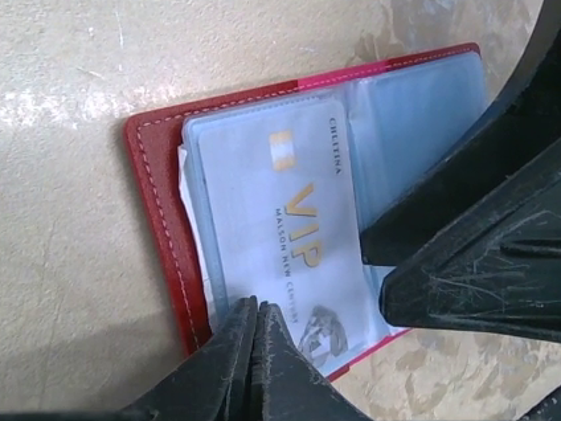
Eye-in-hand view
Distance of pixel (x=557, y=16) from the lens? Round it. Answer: Pixel (x=557, y=16) has a depth from the camera of 17 cm.
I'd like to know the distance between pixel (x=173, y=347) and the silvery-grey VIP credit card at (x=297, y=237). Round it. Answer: Between pixel (x=173, y=347) and the silvery-grey VIP credit card at (x=297, y=237), the distance is 5 cm.
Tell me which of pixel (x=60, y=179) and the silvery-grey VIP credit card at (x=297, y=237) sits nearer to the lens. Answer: Out of pixel (x=60, y=179) and the silvery-grey VIP credit card at (x=297, y=237), closest to the camera is pixel (x=60, y=179).
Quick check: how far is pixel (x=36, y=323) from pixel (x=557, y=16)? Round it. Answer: Pixel (x=36, y=323) and pixel (x=557, y=16) sit about 18 cm from each other.
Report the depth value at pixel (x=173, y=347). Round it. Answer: Pixel (x=173, y=347) lies at roughly 15 cm from the camera.
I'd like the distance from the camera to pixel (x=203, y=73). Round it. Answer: The camera sees pixel (x=203, y=73) at a depth of 15 cm.
